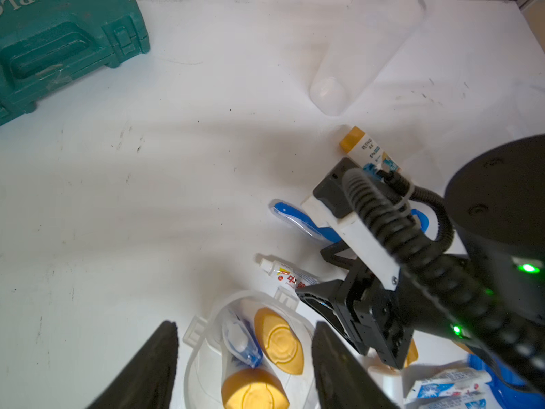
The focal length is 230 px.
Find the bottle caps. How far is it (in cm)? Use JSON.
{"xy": [278, 342], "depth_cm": 14.9}
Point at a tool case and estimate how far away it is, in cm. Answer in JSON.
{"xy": [24, 60], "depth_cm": 26.7}
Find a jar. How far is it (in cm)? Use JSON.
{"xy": [202, 357], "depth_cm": 24.3}
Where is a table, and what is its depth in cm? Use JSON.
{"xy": [96, 212], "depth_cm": 26.7}
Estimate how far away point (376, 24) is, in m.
0.228
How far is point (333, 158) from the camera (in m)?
0.328
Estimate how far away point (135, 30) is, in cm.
29.9
